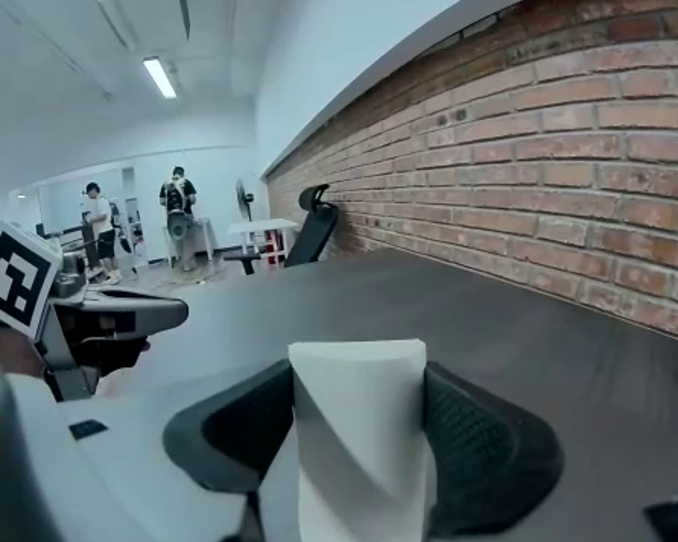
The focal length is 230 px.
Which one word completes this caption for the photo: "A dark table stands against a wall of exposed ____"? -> Brick
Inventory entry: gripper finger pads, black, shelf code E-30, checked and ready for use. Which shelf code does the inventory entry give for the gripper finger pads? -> The shelf code given is E-30.
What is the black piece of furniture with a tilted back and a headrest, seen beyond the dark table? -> It is an office chair.
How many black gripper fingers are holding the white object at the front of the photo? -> Two black gripper fingers are holding it.
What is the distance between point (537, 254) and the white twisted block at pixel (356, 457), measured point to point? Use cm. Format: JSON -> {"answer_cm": 56.5}
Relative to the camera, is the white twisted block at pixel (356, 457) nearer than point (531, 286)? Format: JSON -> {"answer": true}
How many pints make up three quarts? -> Six pints
